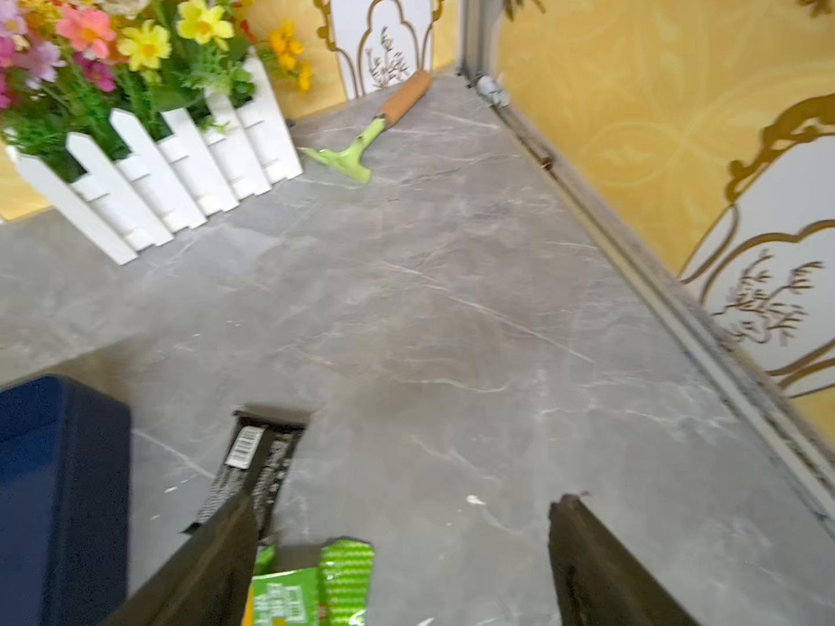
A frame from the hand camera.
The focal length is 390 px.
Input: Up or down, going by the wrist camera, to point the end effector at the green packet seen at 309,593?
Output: Down
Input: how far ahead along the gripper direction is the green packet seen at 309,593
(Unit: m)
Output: About 0.064 m
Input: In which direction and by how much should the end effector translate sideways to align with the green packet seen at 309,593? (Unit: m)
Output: 0.047 m left
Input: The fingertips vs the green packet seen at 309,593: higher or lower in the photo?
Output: Higher
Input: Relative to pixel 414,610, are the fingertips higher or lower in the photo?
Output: Higher
